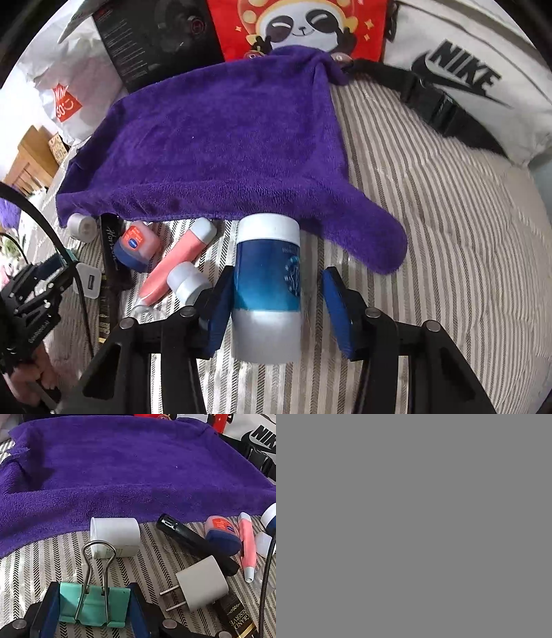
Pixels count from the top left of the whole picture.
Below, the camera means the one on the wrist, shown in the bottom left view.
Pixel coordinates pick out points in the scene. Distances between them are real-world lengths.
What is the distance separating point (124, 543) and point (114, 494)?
0.122 feet

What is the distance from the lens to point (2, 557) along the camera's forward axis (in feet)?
0.387

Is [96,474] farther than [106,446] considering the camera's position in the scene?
No

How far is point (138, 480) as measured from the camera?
0.208 metres

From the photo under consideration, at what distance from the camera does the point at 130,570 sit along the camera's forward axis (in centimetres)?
13.7

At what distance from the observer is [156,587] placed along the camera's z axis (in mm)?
132

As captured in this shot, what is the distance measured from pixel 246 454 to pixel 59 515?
41.9 centimetres

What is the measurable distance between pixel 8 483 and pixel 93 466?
10.9 cm

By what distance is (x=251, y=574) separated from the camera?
14.9 centimetres

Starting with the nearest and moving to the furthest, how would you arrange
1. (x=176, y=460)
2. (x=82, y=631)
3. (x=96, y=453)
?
(x=82, y=631) → (x=96, y=453) → (x=176, y=460)

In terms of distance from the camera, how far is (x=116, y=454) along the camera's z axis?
24.2 centimetres

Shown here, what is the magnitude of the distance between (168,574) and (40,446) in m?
0.221

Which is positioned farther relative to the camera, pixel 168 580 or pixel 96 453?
pixel 96 453

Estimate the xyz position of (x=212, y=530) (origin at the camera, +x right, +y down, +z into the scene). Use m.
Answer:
(0.065, 0.003, 0.159)

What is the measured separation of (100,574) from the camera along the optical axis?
0.129 meters

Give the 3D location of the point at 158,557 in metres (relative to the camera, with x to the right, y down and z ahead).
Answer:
(0.016, 0.024, 0.150)

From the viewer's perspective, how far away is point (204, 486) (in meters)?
0.165
